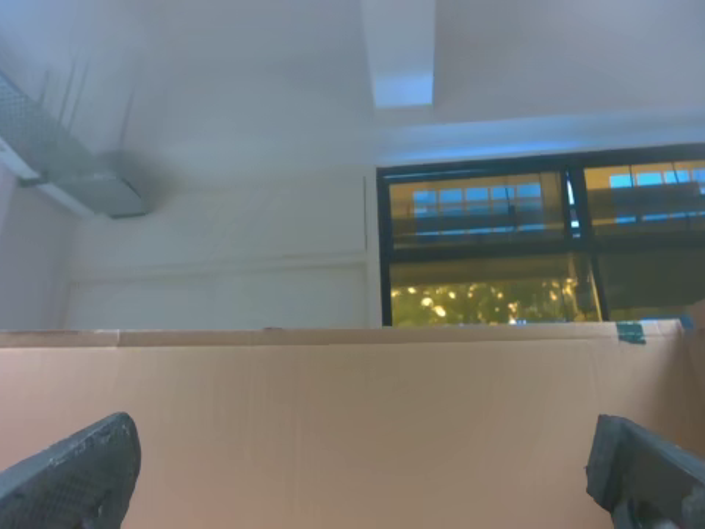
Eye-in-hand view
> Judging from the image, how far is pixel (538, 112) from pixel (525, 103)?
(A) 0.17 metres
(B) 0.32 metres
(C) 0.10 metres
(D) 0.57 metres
C
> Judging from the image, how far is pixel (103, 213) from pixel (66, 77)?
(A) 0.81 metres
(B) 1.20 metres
A
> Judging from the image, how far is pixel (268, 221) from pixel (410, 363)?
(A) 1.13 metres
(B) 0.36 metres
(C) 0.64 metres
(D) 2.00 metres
D
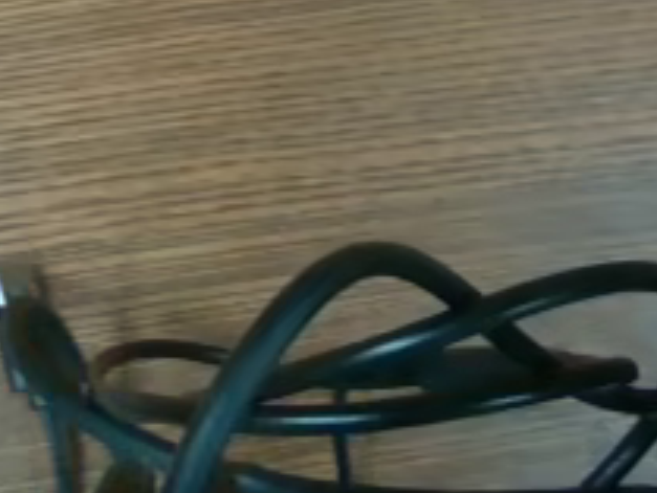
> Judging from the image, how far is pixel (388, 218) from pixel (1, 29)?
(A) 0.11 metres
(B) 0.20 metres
A
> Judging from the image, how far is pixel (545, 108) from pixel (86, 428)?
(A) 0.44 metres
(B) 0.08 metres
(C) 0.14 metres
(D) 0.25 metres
C
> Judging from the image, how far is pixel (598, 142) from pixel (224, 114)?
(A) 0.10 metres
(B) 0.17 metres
A
